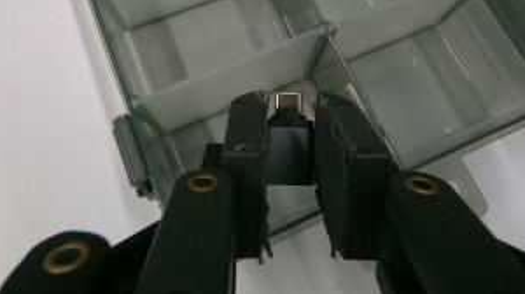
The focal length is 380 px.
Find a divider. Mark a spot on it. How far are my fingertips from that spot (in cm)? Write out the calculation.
Where the fingertips would meet: at (281, 116), depth ≈ 11.2 cm
Divider: at (196, 98), depth ≈ 12.7 cm
Forward = object depth - fingertip depth = 12.7 - 11.2 = 1.5 cm
Right of the fingertips ≈ -2.7 cm
Down from the fingertips ≈ -0.5 cm
Straight-line distance = √(forward² + right² + down²) = √(1.5² + (-2.7)² + (-0.5)²) = 3.1 cm
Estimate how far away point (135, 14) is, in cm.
15.4
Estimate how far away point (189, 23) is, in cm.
16.3
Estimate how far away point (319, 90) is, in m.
0.153
